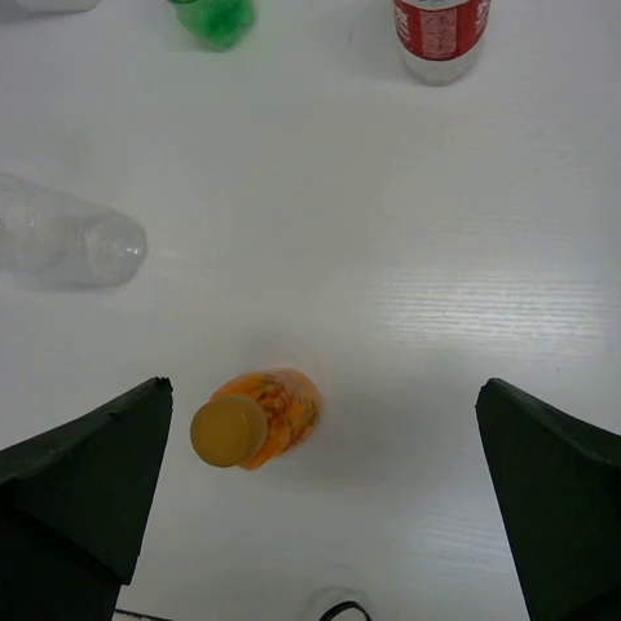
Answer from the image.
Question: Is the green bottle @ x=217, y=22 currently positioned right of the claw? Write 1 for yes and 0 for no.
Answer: 0

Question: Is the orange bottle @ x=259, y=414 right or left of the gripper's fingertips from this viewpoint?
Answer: Left.

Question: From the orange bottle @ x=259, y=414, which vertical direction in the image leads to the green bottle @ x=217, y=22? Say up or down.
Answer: Up.

